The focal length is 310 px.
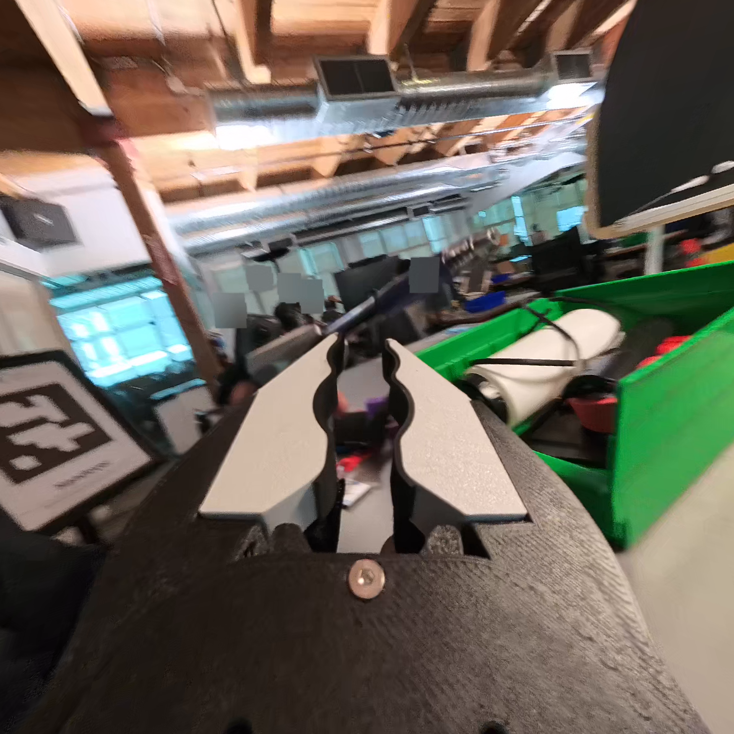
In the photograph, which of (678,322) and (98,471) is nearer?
(678,322)

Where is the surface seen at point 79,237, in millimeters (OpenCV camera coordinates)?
(-3231, -1453, 3458)

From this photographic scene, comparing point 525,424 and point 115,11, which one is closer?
point 525,424

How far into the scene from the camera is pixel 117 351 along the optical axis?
13.870 ft

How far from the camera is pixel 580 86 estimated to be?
11.249 feet

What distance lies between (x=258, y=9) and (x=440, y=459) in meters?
3.158

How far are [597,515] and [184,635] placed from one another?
0.183m

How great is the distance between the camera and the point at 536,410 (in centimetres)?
30.5

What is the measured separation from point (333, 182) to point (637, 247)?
397.5 cm

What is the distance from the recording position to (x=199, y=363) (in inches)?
110.44

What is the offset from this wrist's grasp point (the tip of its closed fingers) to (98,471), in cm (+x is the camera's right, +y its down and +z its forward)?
(-45.8, 19.3, 37.4)

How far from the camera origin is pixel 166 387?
4201 mm

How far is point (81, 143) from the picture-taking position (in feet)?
7.829

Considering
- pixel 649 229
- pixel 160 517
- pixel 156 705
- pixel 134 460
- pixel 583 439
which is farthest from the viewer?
pixel 134 460

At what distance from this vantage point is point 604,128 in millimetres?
520

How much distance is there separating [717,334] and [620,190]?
0.487 metres

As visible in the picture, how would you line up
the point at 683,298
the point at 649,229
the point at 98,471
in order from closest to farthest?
the point at 683,298 < the point at 649,229 < the point at 98,471

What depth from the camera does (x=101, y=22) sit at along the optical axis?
2148mm

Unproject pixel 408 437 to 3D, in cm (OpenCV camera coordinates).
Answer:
(1.1, 1.9, 8.2)

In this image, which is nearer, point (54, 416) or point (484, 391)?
point (484, 391)

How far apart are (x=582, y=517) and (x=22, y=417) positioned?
739 mm

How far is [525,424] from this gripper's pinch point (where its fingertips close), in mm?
240

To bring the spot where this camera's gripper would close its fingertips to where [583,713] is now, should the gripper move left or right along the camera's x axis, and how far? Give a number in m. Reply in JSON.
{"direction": "right", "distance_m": 0.030}

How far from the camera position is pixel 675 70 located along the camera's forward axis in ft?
1.430

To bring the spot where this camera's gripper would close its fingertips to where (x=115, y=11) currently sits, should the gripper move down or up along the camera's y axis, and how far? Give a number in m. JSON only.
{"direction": "up", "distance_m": 2.418}

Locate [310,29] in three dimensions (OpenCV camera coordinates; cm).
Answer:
(-49.2, -292.4, 266.9)

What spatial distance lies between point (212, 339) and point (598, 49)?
242.25 inches
